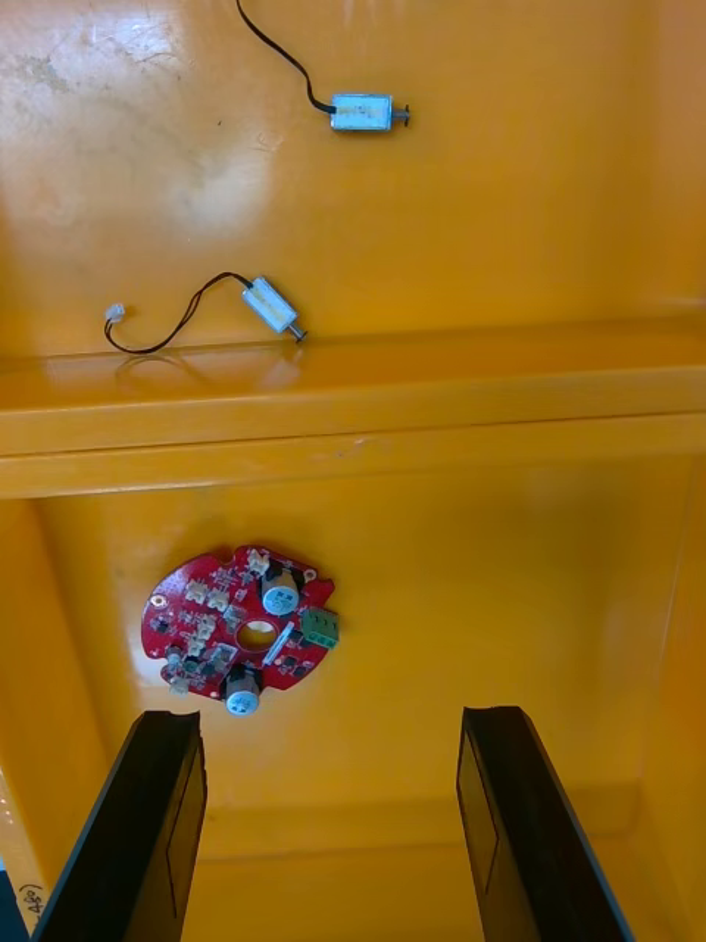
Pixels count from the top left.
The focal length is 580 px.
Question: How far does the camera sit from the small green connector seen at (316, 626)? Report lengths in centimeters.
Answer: The small green connector seen at (316, 626) sits about 26.9 cm away.

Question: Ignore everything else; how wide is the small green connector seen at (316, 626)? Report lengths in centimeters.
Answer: Maybe 1.7 cm.

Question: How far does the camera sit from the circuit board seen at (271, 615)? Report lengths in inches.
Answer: I'd say 10.8 in.

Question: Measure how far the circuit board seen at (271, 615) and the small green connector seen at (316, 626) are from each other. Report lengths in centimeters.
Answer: approx 2.3 cm

